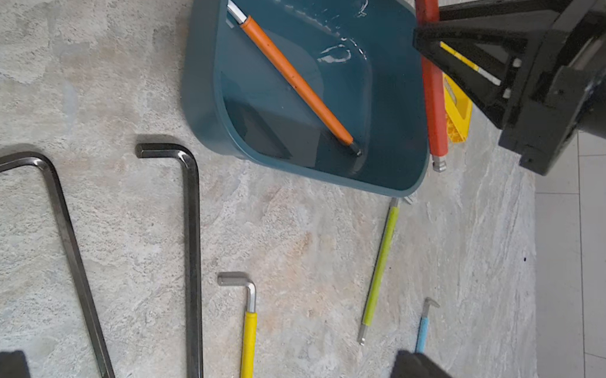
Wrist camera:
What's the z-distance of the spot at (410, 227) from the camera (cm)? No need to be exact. ~50cm.
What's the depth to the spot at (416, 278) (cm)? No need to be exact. ~50cm.
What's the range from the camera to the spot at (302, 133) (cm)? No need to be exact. ~36cm.
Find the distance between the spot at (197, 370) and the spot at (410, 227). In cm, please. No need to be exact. ~30cm.
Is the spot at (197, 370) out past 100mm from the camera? Yes.
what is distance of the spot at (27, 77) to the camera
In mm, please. ~195mm.
